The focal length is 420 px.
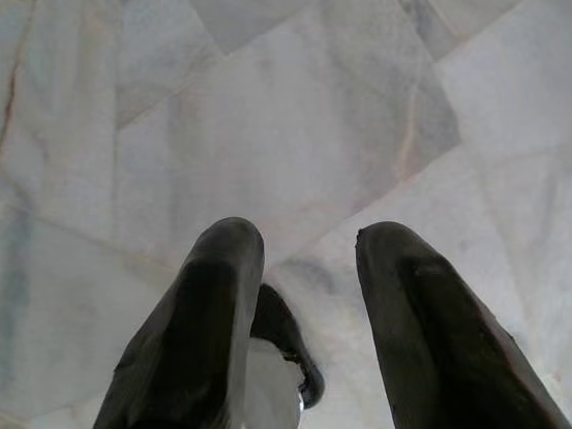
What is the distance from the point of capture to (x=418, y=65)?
0.657m

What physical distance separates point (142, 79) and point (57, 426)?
58.3cm

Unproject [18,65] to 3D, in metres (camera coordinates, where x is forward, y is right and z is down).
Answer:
(0.725, -0.460, -0.256)

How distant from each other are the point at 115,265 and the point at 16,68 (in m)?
0.382

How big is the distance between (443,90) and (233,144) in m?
0.344

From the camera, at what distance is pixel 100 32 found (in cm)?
71.3

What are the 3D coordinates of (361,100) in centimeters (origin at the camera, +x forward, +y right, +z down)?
(66.3, 12.0, -18.2)

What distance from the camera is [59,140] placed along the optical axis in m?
0.709

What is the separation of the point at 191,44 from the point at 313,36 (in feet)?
0.664

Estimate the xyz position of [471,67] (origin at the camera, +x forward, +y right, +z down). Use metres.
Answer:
(0.650, 0.292, -0.232)

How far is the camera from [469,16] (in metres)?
0.654

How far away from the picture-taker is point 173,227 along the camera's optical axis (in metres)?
0.684

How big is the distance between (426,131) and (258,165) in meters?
0.271

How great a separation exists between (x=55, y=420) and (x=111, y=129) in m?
0.481

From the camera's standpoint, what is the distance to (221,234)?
0.080 metres

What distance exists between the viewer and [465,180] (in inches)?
25.30

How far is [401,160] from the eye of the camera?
0.652 m

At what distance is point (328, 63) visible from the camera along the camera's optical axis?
671 millimetres
